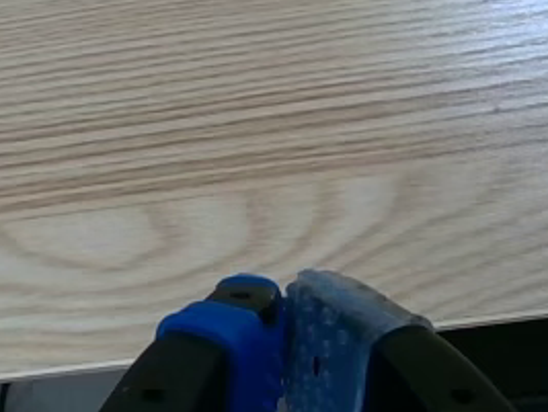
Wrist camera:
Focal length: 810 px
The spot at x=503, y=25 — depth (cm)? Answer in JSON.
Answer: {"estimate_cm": 18.7}
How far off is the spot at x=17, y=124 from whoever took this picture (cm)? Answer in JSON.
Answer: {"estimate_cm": 18.5}
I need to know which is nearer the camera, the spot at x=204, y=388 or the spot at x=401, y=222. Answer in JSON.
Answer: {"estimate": "spot at x=204, y=388"}
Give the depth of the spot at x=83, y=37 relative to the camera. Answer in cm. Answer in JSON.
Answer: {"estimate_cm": 18.9}
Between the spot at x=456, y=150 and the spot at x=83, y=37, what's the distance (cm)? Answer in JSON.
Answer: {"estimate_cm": 8.9}
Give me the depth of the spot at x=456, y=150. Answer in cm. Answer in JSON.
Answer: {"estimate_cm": 18.1}
